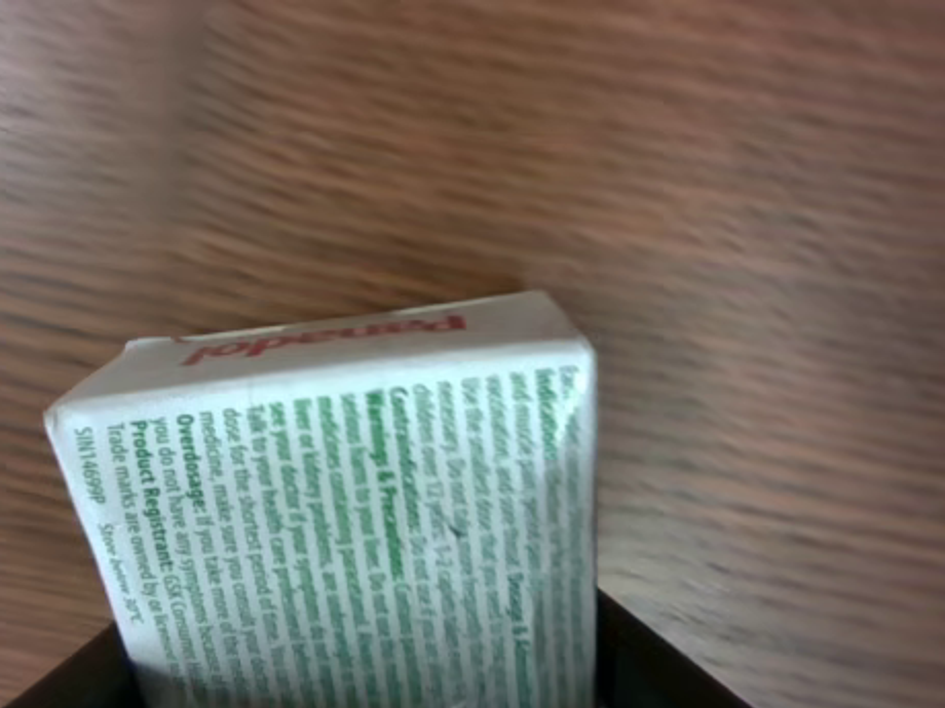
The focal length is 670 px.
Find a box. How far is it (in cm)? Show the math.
Position in the image: (329, 470)
Endpoints: (79, 514), (592, 514)
Size in the image = 592 - 79 = 513 px
True size: about 5.1 cm
Depth = focal length * true size / size in the image = 670 * 5.1 / 513 = 6.7 cm
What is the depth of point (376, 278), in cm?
8.4
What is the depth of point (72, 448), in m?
0.064
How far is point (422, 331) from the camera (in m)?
0.072
